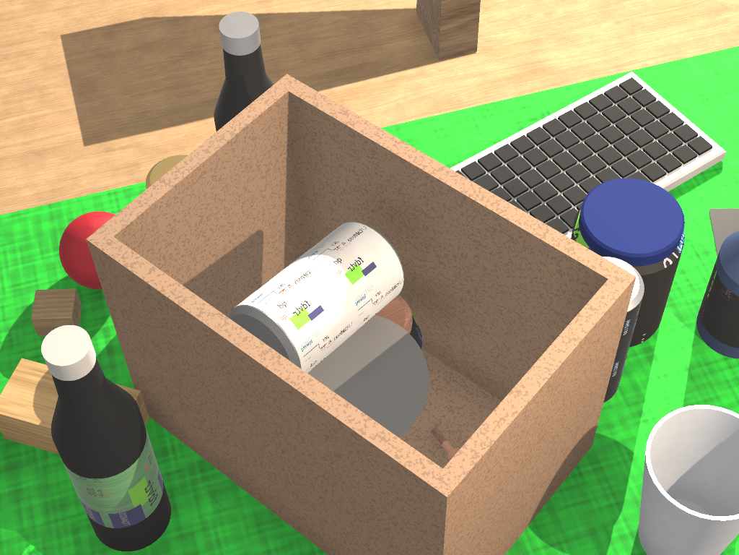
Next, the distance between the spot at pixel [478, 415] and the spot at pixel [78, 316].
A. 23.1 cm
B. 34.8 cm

B.

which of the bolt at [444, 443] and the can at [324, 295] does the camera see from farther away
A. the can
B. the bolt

B.

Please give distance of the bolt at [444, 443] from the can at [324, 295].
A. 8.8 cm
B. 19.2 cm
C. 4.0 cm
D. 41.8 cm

B.

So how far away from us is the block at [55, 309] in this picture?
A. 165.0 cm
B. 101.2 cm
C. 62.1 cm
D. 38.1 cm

B.

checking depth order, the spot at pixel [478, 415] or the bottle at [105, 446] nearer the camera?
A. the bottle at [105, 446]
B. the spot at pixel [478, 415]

A.

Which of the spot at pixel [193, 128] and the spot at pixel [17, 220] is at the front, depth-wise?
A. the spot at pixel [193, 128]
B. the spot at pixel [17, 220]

B.

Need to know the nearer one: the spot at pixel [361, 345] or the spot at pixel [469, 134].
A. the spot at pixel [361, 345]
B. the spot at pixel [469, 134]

A.

